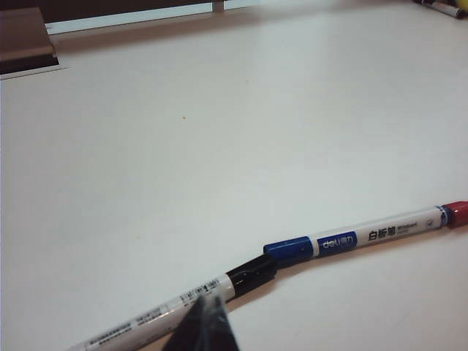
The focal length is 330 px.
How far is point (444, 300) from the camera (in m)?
0.21
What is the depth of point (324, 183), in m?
0.29
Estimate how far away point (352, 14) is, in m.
0.67
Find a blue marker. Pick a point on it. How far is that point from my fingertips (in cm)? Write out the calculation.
Where the fingertips would meet: pixel (207, 309), depth ≈ 9.5 cm
Blue marker: pixel (293, 251), depth ≈ 21.6 cm
Forward = object depth - fingertip depth = 21.6 - 9.5 = 12.1 cm
Right of the fingertips ≈ 4.4 cm
Down from the fingertips ≈ 1.1 cm
Total distance = √(forward² + right² + down²) = √(12.1² + 4.4² + 1.1²) = 12.9 cm
